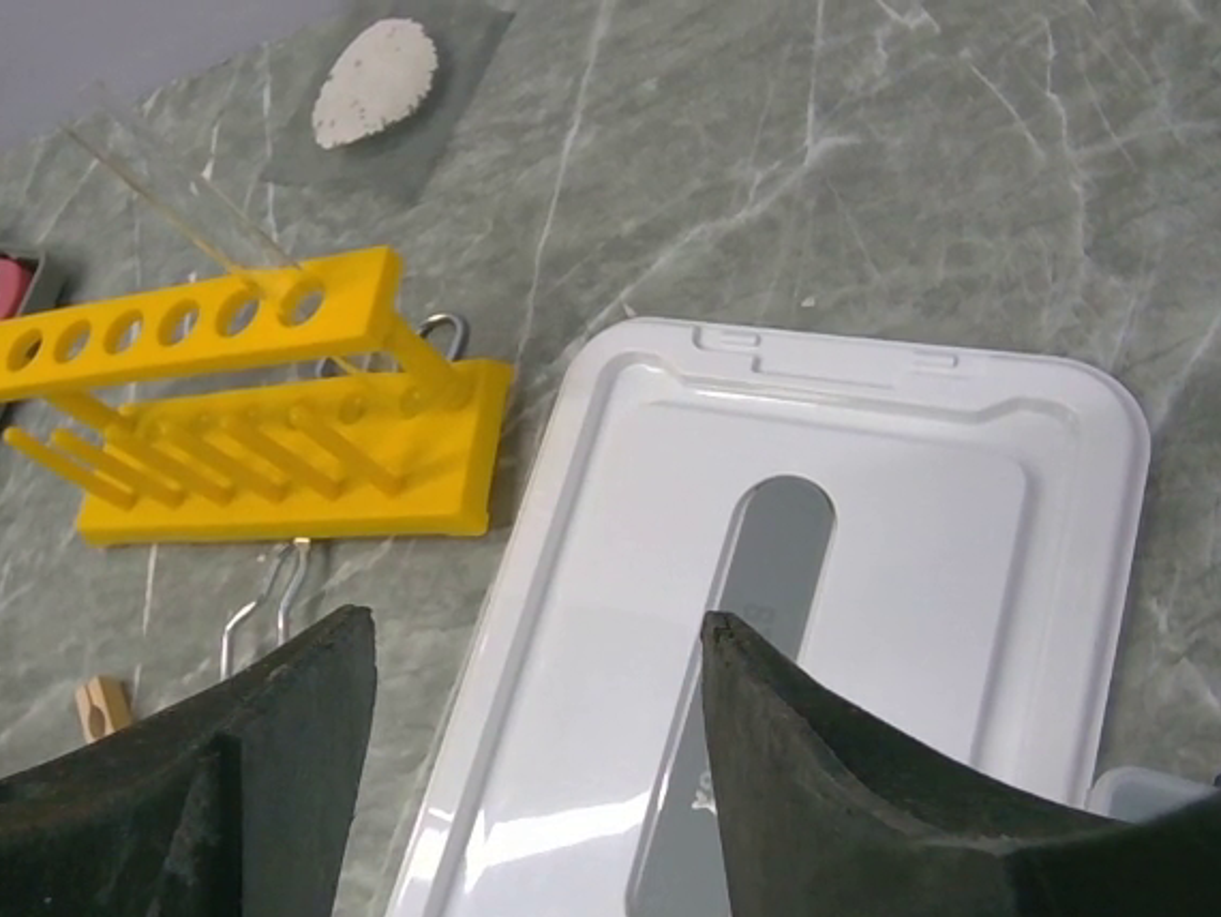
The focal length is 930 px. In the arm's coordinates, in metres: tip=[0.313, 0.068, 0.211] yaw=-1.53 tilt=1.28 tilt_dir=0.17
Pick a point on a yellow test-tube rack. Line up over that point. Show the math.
Yellow test-tube rack: at (348, 455)
Spot straight below the gripper: (786, 765)
Offset right in the image: about -0.161 m
Offset up in the image: about 0.126 m
Image right, in the arm's axes = (cos(yaw), sin(yaw)) = (cos(-1.53), sin(-1.53)) = (0.041, -0.999)
Image up, in the arm's axes = (-sin(yaw), cos(yaw)) = (0.999, 0.041)
Move = offset right * image right + offset up * image up = -0.161 * (0.041, -0.999) + 0.126 * (0.999, 0.041) = (0.119, 0.166) m
Goal = tip + move = (0.313, 0.068) + (0.119, 0.166) = (0.432, 0.234) m
Length of the move = sqrt(0.119^2 + 0.166^2) = 0.204 m
Lined up before the move (within 0.02 m)? 0.204 >= 0.02, so no
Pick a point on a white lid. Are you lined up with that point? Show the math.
White lid: at (971, 451)
Spot straight below the gripper: (786, 765)
Offset right in the image: about 0.074 m
Offset up in the image: about 0.100 m
Image right, in the arm's axes = (cos(yaw), sin(yaw)) = (cos(-1.53), sin(-1.53)) = (0.041, -0.999)
Image up, in the arm's axes = (-sin(yaw), cos(yaw)) = (0.999, 0.041)
Move = offset right * image right + offset up * image up = 0.074 * (0.041, -0.999) + 0.100 * (0.999, 0.041) = (0.103, -0.070) m
Goal = tip + move = (0.313, 0.068) + (0.103, -0.070) = (0.416, -0.002) m
Length of the move = sqrt(0.103^2 + (-0.070)^2) = 0.125 m
Lined up (within 0.02 m)? 0.125 >= 0.02, so no
